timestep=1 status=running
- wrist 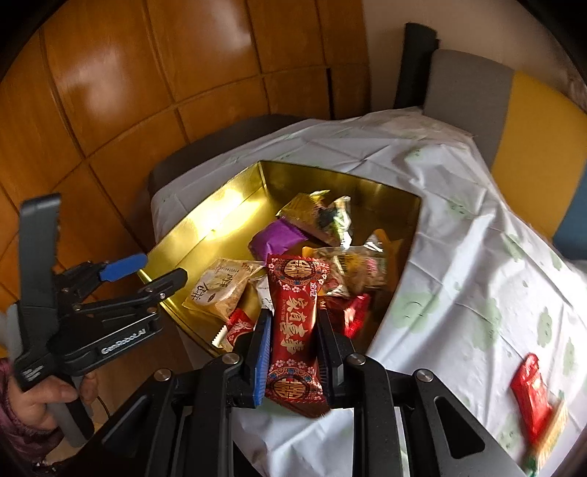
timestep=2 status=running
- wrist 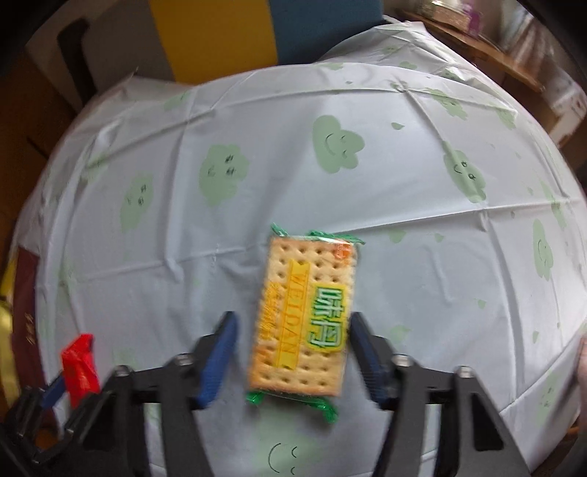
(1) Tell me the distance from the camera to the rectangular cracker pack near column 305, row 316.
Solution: approx. 11.3 centimeters
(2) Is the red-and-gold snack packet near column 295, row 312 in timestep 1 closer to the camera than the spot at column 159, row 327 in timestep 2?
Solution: yes
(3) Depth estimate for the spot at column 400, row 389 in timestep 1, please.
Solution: approx. 6.5 centimeters
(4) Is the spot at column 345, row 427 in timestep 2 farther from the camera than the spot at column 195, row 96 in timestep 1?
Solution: no
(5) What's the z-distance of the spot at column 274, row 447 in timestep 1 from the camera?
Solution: approx. 14.8 centimeters
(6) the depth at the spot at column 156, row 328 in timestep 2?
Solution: approx. 13.5 centimeters
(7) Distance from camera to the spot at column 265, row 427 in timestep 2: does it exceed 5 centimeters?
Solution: yes
